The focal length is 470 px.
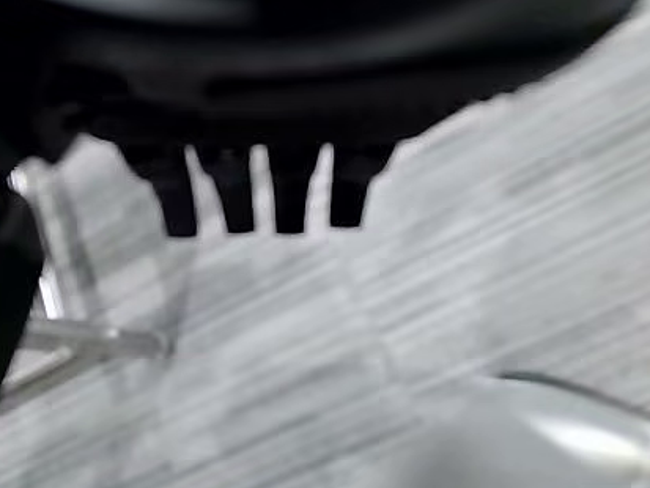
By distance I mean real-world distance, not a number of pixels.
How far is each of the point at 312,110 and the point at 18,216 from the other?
4.9cm

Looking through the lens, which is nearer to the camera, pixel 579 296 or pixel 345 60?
pixel 345 60

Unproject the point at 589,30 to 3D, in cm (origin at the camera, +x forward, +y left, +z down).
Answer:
(6.8, -3.5, -2.8)

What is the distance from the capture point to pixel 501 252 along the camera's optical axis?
0.62 m

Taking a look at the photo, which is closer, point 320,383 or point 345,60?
point 345,60

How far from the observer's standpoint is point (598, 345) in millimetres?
582

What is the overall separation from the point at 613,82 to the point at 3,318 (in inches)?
28.09

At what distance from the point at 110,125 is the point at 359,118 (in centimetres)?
3.8

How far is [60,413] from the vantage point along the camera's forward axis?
771mm

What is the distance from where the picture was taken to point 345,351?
26.04 inches

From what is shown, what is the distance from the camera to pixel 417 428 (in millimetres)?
620

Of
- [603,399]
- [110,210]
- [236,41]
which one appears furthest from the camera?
[110,210]

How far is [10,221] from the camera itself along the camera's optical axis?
7.0 centimetres

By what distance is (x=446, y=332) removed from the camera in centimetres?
62.9

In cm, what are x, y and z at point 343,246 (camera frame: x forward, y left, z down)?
(68.5, -2.6, 0.3)

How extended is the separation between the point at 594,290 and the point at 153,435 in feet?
2.11

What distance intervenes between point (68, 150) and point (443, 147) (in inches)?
25.02

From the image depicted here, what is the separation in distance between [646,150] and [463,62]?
0.66m

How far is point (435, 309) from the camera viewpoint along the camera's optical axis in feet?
2.09

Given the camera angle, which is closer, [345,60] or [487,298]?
[345,60]

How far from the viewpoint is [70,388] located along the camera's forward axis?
2.542 ft

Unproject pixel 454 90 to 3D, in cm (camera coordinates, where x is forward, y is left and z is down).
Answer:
(6.4, -1.6, -2.0)

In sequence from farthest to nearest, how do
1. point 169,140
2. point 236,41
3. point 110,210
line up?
point 110,210 → point 169,140 → point 236,41
